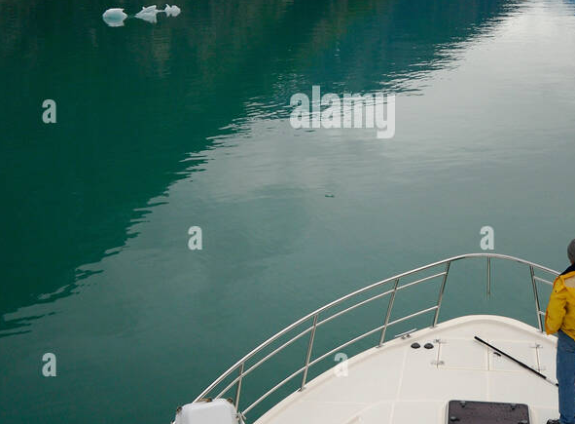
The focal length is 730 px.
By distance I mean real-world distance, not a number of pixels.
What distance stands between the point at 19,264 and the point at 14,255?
48cm

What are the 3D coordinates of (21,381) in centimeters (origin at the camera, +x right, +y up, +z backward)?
(-415, -264, -1207)

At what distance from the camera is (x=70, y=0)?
175 ft

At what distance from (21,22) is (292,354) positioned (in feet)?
124

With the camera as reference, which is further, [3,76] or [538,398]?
[3,76]

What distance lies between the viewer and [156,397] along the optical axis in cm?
1159

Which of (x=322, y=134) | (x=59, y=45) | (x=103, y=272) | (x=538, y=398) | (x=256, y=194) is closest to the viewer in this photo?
(x=538, y=398)

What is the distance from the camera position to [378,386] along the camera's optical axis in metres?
10.2

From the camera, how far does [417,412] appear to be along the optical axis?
9413 millimetres

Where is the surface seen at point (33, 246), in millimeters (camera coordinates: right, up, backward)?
(-5536, -714, -16570)

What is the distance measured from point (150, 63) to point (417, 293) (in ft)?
77.3

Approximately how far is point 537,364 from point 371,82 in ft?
71.9

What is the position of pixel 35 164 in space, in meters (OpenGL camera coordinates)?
(-7.25, 1.42, -21.68)

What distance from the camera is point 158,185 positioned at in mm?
20090

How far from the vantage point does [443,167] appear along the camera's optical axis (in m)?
20.9

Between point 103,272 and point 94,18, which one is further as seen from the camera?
point 94,18

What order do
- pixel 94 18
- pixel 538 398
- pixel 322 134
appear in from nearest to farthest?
pixel 538 398, pixel 322 134, pixel 94 18

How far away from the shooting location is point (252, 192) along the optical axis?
19374 millimetres

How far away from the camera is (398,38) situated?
4060cm

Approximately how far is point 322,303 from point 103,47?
91.5 ft

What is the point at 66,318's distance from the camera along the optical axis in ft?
45.3

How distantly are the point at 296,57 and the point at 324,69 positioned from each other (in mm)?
3096

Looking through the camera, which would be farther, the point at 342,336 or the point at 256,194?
the point at 256,194
